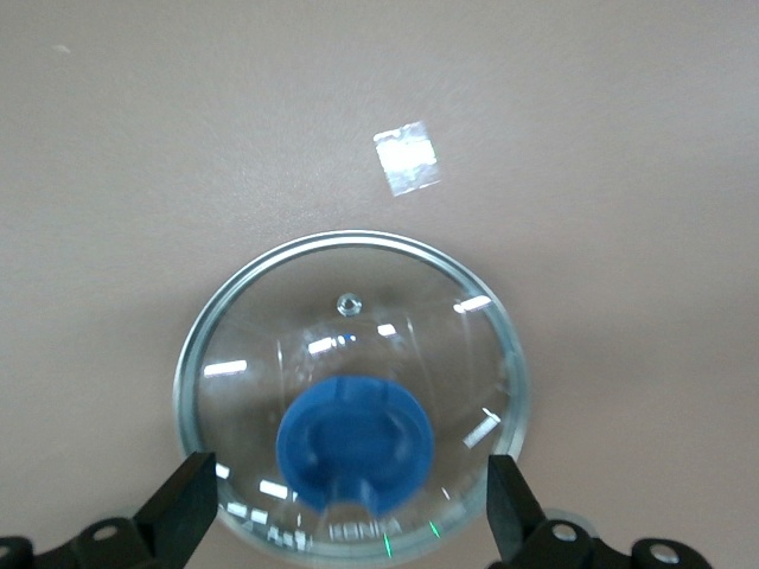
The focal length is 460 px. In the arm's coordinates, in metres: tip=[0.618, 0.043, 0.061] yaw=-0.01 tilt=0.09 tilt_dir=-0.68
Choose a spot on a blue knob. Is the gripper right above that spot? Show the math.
Blue knob: at (356, 445)
Where the gripper would land: (353, 432)
Gap right in the image ≈ 0.001 m
Gap up in the image ≈ -0.006 m
Image right, in the arm's axes = (cos(yaw), sin(yaw)) = (cos(-0.01), sin(-0.01)) = (1.000, -0.010)
Image up, in the arm's axes = (-sin(yaw), cos(yaw)) = (0.010, 1.000)
Move = gap right × image right + gap up × image up = 0.001 × (1.000, -0.010) + (-0.006) × (0.010, 1.000) = (0.001, -0.006) m
Target = tip + move = (0.618, 0.043) + (0.001, -0.006) = (0.619, 0.037) m
Distance to move = √(0.001² + (-0.006)²) = 0.006 m
Lined up (within 0.02 m)? 0.006 < 0.02, so yes
